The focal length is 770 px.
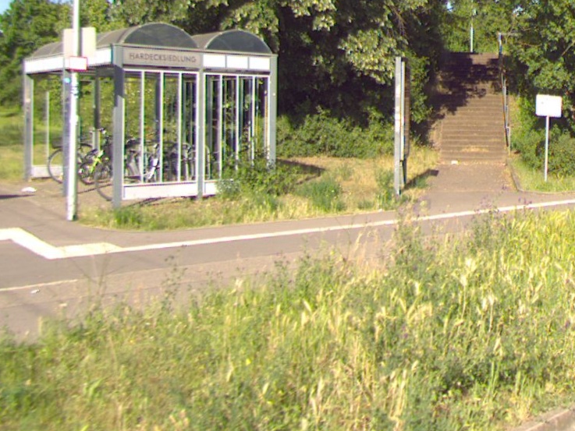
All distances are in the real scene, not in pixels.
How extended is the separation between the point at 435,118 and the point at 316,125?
629cm

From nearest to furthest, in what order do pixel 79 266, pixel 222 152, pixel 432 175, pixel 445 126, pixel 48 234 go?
pixel 79 266, pixel 48 234, pixel 222 152, pixel 432 175, pixel 445 126

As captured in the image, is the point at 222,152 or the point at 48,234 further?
the point at 222,152

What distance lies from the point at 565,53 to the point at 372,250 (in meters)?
11.6

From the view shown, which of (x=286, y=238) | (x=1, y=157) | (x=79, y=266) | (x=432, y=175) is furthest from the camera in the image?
(x=1, y=157)

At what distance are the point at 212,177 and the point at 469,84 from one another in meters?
17.1

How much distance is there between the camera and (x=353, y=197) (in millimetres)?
14237

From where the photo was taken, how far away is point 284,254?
9253 mm

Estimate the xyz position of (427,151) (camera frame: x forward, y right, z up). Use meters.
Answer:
(21.63, 3.91, 1.70)

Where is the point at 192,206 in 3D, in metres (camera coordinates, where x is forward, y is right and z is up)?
(13.29, -1.47, 0.16)

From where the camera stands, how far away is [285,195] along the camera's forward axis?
44.6 ft

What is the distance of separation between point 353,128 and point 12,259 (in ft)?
43.0

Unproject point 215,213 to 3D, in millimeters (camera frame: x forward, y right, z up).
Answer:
(12838, -1070, 58)

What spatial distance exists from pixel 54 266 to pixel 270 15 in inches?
406

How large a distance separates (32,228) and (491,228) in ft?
24.1

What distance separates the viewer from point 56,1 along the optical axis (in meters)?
67.3

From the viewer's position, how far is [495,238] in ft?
23.1

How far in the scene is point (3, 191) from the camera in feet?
53.8

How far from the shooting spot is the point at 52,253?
9.82m

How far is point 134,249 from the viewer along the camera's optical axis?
32.2 ft

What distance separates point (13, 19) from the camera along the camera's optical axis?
221ft

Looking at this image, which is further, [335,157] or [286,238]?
[335,157]

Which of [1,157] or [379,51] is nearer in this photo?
[379,51]
